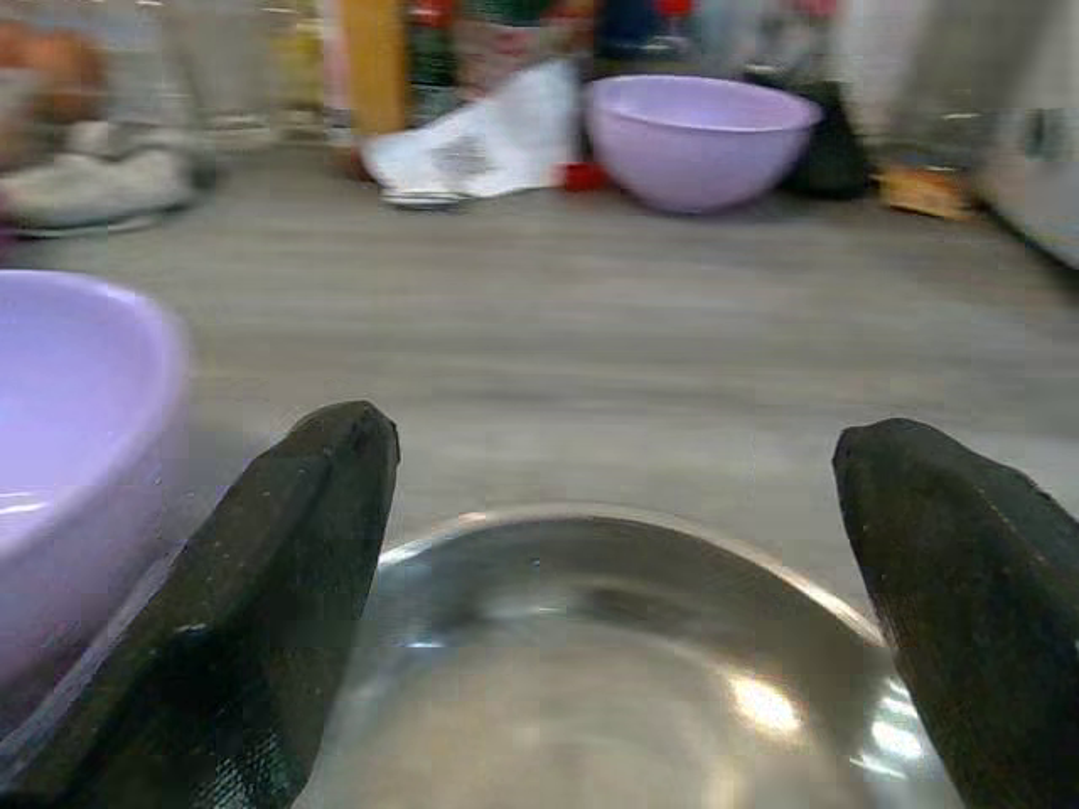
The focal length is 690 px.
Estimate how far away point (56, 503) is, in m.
0.12
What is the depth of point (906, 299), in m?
0.35
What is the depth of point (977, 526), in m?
0.07
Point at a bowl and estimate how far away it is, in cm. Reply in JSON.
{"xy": [695, 144], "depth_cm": 38.4}
